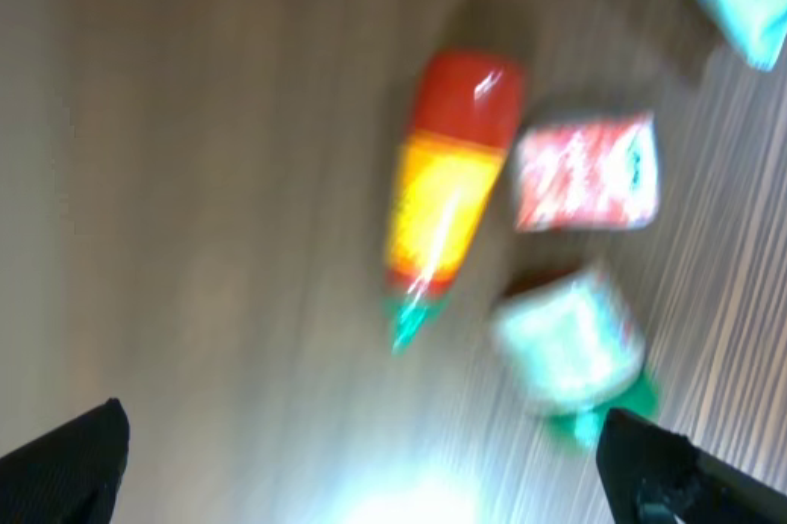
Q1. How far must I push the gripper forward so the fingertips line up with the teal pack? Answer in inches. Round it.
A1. 8

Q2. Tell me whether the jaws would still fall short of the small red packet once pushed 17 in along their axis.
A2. nope

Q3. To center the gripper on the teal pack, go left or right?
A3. right

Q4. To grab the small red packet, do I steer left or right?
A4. right

